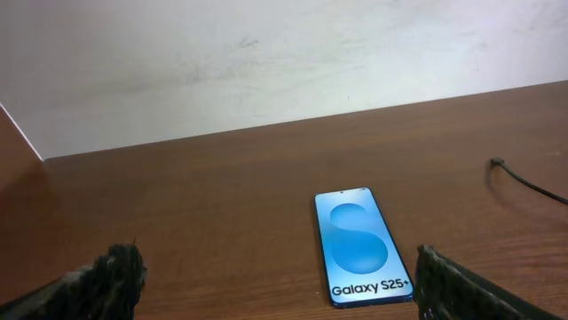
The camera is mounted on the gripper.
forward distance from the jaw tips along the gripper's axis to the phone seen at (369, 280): 0.12 meters
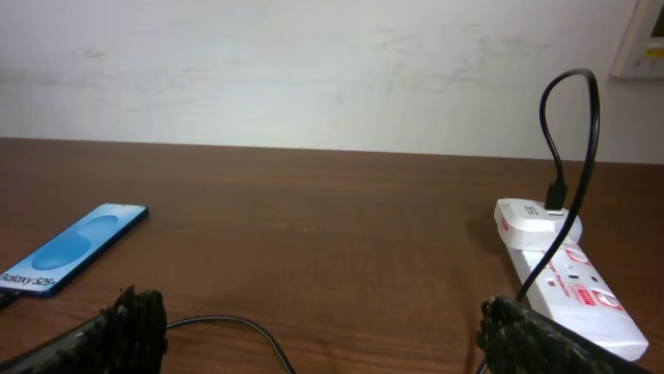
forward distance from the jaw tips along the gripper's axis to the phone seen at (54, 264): 0.22 meters
